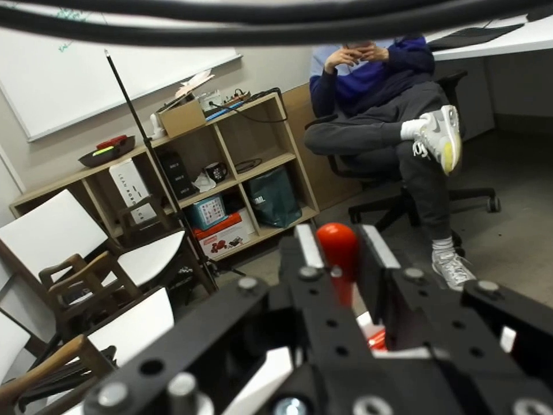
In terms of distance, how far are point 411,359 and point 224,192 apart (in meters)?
2.154

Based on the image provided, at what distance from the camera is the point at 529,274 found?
1.602m

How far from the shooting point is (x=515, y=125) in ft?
8.792

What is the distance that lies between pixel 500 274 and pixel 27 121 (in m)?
2.204

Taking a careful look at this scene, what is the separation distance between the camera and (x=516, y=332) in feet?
0.364

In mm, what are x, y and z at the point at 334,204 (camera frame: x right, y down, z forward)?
(334, -18, 2454)

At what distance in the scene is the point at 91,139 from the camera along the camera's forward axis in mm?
2118

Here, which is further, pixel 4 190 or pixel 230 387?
pixel 4 190

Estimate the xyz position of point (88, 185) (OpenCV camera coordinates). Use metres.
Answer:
(-0.895, -0.106, 1.976)

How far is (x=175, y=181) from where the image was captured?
2.098 metres

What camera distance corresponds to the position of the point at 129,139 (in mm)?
1973

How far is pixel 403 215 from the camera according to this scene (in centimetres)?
223.4

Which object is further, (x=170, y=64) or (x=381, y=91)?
(x=170, y=64)

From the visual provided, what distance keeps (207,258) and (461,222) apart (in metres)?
1.226

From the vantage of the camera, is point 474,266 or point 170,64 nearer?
point 474,266

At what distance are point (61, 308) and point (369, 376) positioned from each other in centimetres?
155.7

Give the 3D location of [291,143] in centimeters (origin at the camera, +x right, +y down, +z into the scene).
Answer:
(7.7, -32.9, 219.0)

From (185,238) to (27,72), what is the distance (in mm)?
1118

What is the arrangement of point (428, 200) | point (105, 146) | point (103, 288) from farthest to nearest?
point (105, 146)
point (428, 200)
point (103, 288)

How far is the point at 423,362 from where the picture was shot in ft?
0.319

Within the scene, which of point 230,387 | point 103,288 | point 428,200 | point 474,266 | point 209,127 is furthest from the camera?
point 209,127

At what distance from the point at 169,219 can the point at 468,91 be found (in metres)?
2.033

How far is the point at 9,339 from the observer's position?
48.83 inches
